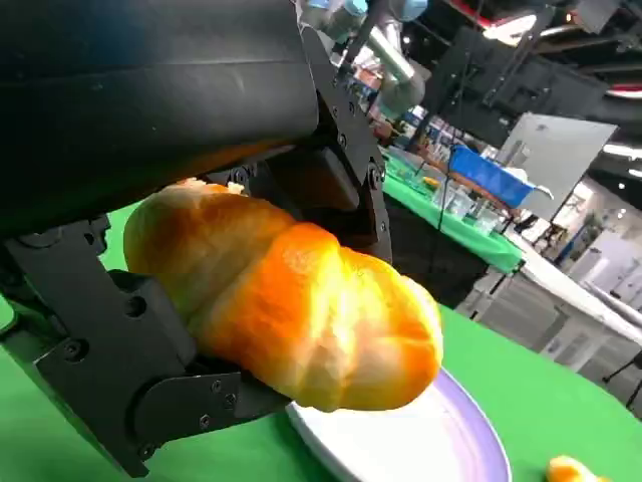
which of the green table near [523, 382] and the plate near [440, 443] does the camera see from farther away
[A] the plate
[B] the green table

B

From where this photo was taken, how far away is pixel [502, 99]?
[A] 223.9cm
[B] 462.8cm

A

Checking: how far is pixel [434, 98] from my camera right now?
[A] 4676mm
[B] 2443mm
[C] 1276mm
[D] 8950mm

B

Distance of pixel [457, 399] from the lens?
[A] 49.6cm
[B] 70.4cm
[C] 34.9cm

C

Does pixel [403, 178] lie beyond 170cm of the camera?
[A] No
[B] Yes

A

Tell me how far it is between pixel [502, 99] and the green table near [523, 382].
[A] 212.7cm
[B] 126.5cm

A

